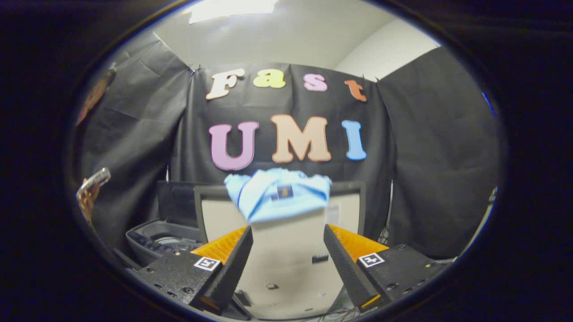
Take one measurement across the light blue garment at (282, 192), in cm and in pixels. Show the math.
Actual size ≈ 18.0 cm
Edge pixels: (231, 199), (330, 187)
Apparent size = √((330 − 231)² + (199 − 187)²) = 100 px
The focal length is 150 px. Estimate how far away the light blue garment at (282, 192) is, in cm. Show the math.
Depth = focal length × actual size / apparent size = 150 × 18.0 / 100 = 27.0 cm
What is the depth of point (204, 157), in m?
0.757
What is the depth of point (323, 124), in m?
0.830
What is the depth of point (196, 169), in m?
0.739
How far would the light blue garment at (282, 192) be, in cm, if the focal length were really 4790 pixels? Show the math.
Depth = focal length × actual size / apparent size = 4790 × 18.0 / 100 = 862.2 cm
